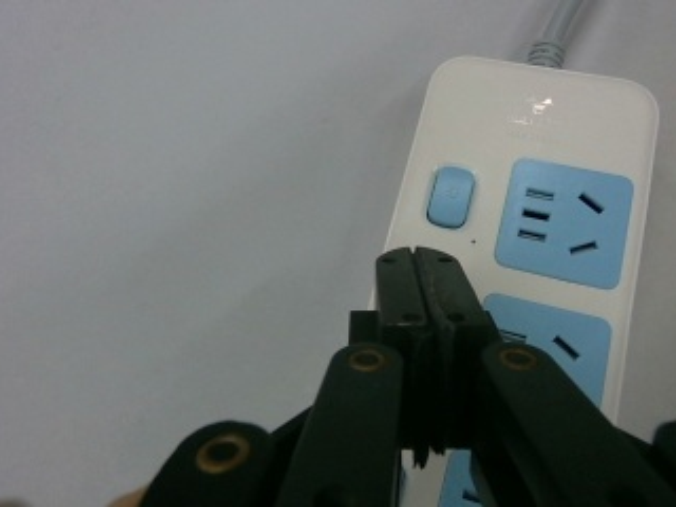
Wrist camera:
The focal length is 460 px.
Input: Say which is nearer to the lens: the power strip at 531,243 or the surface at 60,51.
Output: For the power strip at 531,243 versus the surface at 60,51, closer to the camera is the power strip at 531,243.
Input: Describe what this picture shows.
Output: A black gripper is held over a white power strip with blue socket panels and a blue switch, lying on a plain pale surface.
Input: How far would I have to move to get from the power strip at 531,243 to the surface at 497,121 in a straight line?
Output: The segment joining the power strip at 531,243 and the surface at 497,121 has a length of 4.1 centimetres.
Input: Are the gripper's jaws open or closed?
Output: Closed.
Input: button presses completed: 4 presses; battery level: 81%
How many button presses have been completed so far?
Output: 4 presses have been completed.
Input: Estimate how far from the lens the surface at 218,303 is.
Output: From the viewpoint of this photo, the surface at 218,303 is 17.5 centimetres away.
